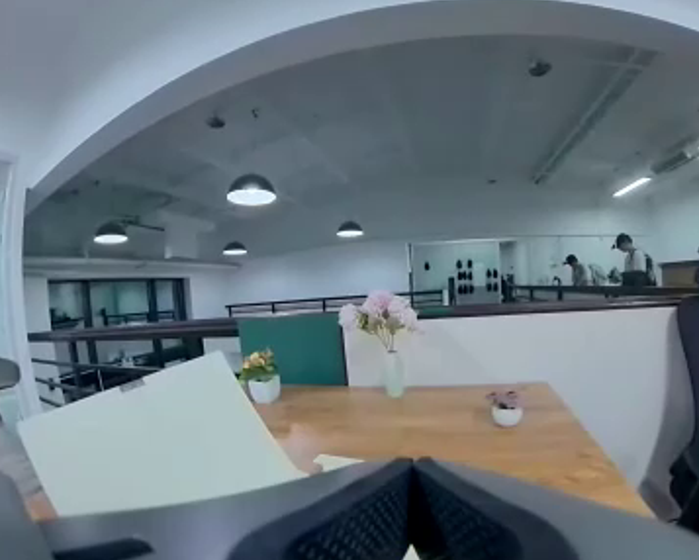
Measured from the camera, the surface at <478, 408> is 60.9 cm away.
With the surface at <461, 414> set to zero depth, the surface at <404, 406> sits at 9.8 cm.
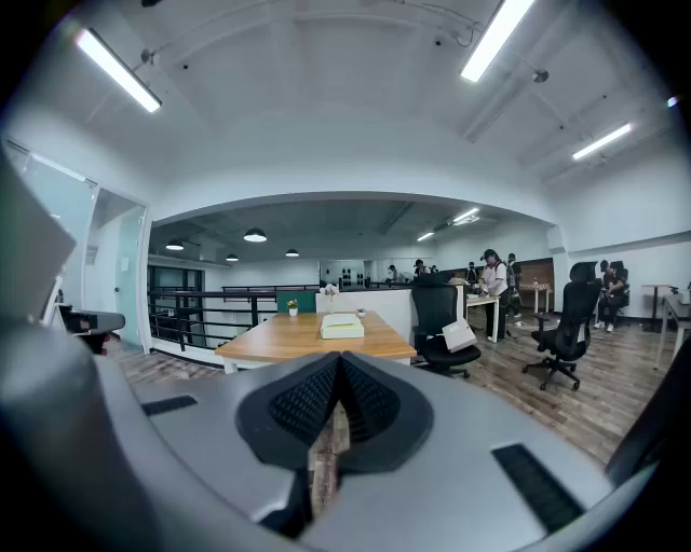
Measured from the camera, the surface at <350, 197> is 196.6 cm away.
With the folder near <341, 326> set to zero depth, the surface at <351, 138> sits at 93.7 cm.
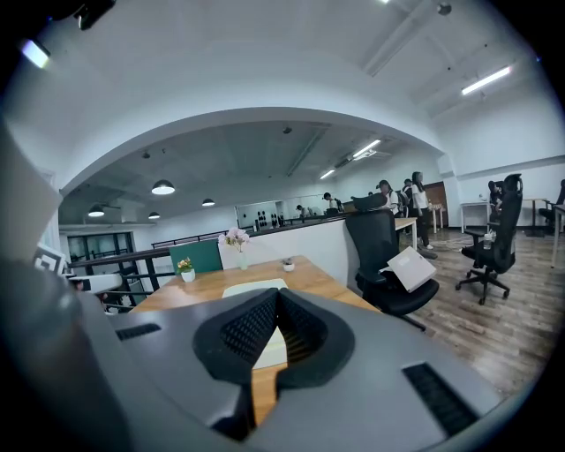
Measured from the camera, the surface at <355, 290> is 114.1 cm away.
With the surface at <209, 120> set to zero depth, the surface at <386, 156> sits at 281.9 cm.
